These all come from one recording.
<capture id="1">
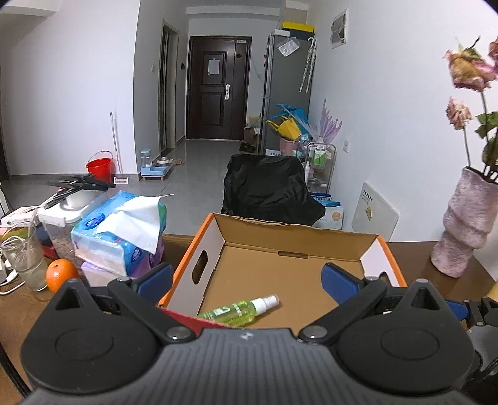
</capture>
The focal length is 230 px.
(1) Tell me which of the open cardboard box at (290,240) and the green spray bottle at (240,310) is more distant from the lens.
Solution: The open cardboard box.
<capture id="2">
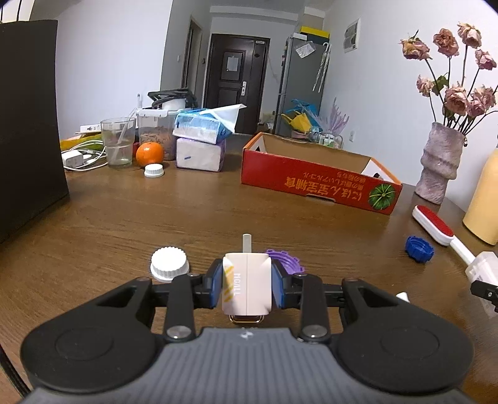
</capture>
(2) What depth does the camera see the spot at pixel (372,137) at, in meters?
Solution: About 1.47m.
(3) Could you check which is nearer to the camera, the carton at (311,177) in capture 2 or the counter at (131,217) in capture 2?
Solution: The counter.
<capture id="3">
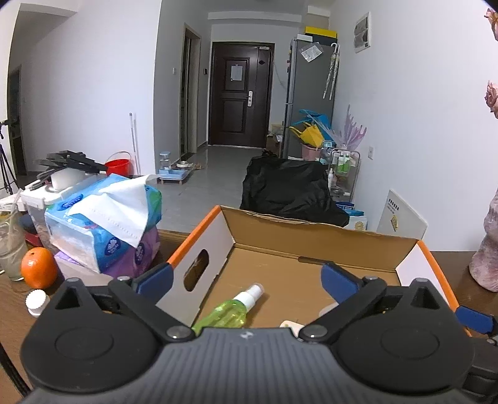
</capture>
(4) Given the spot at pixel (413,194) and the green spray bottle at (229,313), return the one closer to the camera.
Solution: The green spray bottle at (229,313).
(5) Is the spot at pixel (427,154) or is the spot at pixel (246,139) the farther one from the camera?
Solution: The spot at pixel (246,139).
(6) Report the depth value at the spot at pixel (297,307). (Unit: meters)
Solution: About 0.27m.
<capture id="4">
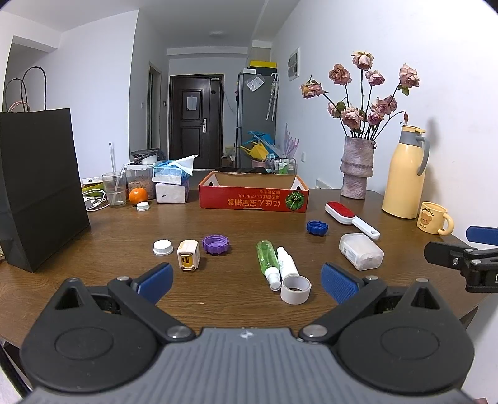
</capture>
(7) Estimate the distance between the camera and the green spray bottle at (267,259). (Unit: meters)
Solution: About 0.40m.
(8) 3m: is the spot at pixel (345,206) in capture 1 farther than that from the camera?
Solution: No.
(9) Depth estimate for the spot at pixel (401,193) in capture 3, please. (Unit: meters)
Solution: About 1.09m.
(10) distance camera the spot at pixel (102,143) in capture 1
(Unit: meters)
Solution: About 2.27m.
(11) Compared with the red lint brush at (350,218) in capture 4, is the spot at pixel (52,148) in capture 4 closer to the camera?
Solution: Yes.
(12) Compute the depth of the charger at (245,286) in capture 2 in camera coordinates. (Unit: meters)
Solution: About 0.14m.
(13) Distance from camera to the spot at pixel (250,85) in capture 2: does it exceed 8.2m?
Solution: No.
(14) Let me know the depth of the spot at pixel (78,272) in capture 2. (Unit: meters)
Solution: About 0.20m.
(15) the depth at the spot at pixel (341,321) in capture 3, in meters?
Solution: About 0.06m.
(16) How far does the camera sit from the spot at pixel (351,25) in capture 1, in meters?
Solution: About 1.29m.
